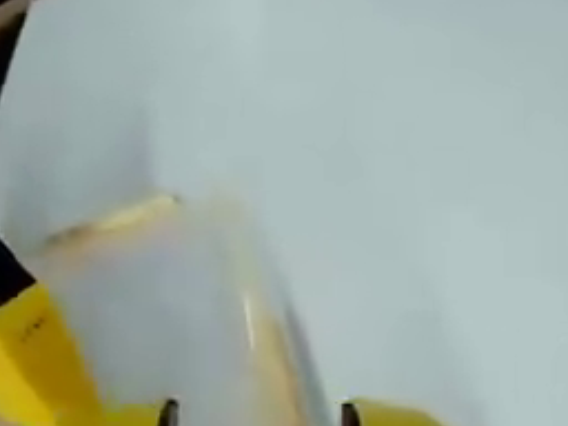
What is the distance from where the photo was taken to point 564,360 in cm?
16.7

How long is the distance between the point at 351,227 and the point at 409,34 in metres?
0.153

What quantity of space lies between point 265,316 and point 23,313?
0.143m

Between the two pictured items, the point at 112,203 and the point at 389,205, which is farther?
the point at 112,203

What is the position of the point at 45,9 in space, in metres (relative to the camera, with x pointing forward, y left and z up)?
(0.518, 0.309, 0.266)

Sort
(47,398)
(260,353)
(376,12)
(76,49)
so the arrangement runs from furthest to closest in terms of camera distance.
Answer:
1. (76,49)
2. (376,12)
3. (260,353)
4. (47,398)

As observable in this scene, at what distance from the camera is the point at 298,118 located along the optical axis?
27.8 centimetres

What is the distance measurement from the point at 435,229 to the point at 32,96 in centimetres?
37.8

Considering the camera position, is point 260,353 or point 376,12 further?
point 376,12

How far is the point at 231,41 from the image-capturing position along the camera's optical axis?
1.122 ft

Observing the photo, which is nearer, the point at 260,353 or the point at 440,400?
the point at 440,400

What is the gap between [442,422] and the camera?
0.556ft

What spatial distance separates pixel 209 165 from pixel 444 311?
0.516ft

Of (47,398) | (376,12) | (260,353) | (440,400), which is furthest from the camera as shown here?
(376,12)

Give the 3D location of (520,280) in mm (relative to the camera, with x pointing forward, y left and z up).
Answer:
(191, -106, -31)

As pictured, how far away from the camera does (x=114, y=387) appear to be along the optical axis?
213mm

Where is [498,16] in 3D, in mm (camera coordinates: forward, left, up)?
(286, -152, 135)

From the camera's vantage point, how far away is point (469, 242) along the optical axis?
0.208m

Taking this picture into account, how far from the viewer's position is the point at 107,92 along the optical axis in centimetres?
35.2

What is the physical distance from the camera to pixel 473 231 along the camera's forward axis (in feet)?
0.691

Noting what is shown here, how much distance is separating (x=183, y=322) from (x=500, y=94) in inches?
8.52

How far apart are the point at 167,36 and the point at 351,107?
7.63 inches

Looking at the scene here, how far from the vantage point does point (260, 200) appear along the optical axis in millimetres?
253
